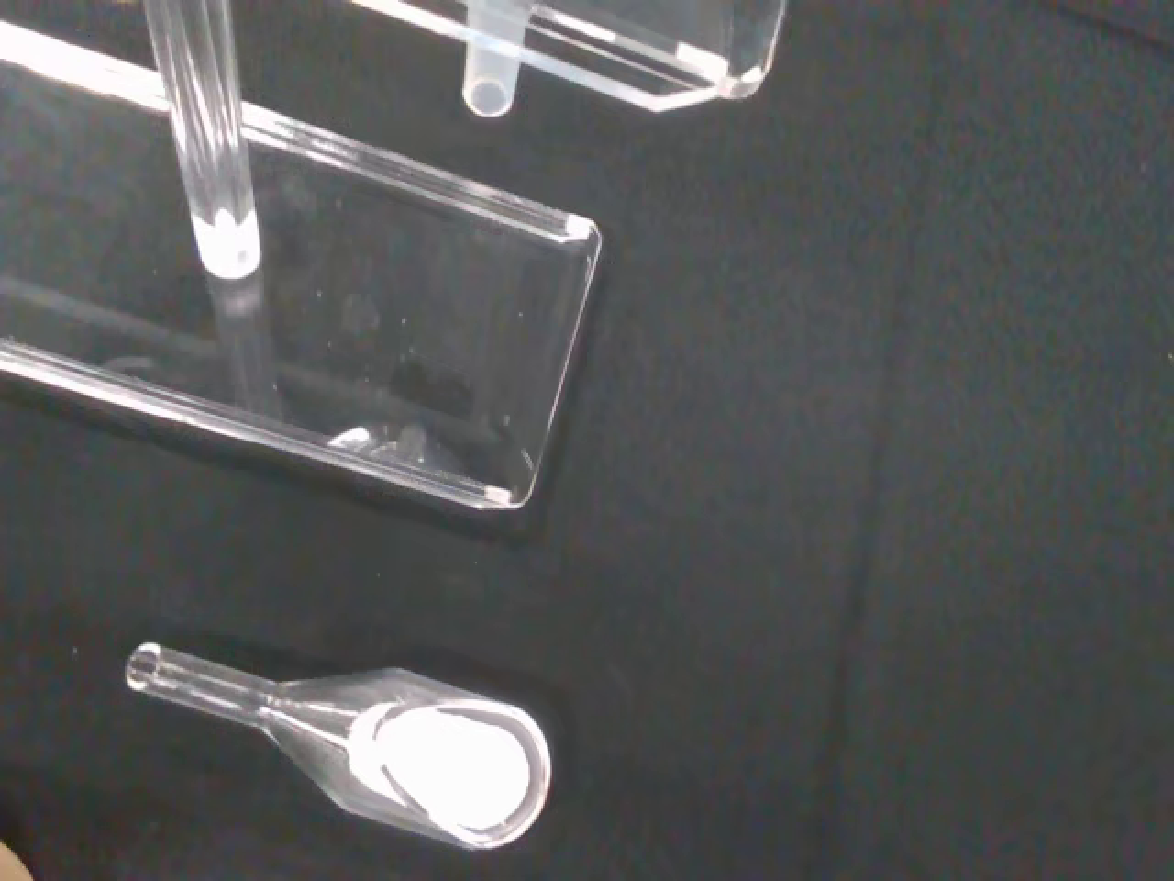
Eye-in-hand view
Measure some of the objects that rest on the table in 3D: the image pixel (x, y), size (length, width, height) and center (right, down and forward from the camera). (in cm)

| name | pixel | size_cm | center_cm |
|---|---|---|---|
| clear glass flask | [409, 751] | [10.7, 3.4, 2.2] | [-6.1, 7.1, 27.8] |

